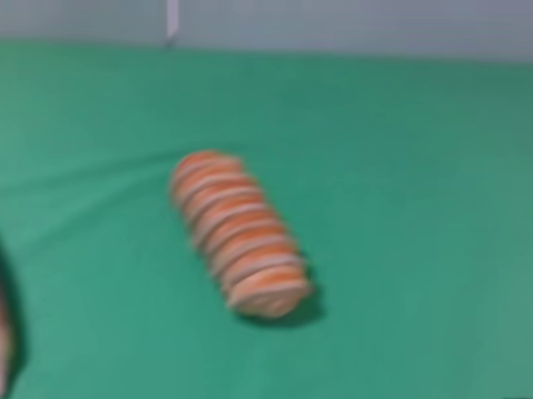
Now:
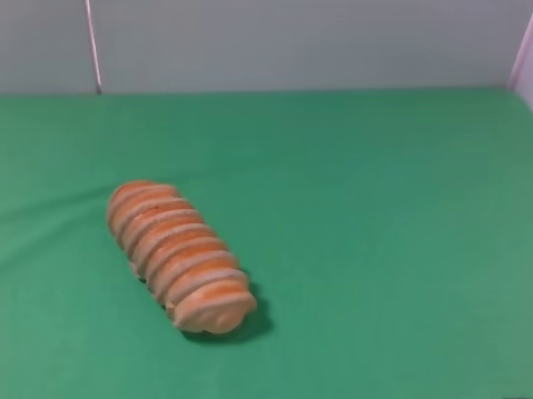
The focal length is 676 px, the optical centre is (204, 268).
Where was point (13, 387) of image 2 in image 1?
[72, 352]
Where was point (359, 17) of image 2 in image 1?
out of view
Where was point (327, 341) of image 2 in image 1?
[380, 333]
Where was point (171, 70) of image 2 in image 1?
[245, 27]
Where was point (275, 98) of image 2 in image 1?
[350, 62]
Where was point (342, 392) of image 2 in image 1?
[389, 387]
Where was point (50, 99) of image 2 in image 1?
[119, 50]
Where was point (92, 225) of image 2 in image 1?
[155, 191]
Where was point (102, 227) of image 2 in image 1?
[164, 194]
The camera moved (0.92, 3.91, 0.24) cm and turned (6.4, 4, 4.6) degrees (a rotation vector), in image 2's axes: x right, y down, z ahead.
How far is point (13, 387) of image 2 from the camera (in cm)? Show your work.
Match in image 1: (72, 352)
Lens distortion: small
With the camera's turn undone = (72, 352) rotated by (-6.4, -4, -4.6) degrees = (29, 445)
Shift in y = 445 - 387 = 58 px
Pixels from centre = 445 - 268 = 177 px
Depth = (focal length * move down - pixels from centre * move ahead) / shift = (676 * 3.91 - 177 * 0.24) / 58 = (2643.16 - 42.48) / 58 = 2600.68 / 58 = 44.8 cm
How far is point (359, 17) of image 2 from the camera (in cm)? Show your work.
Match in image 1: out of view, so can't triangulate
Depth by eye: about 66.0 cm
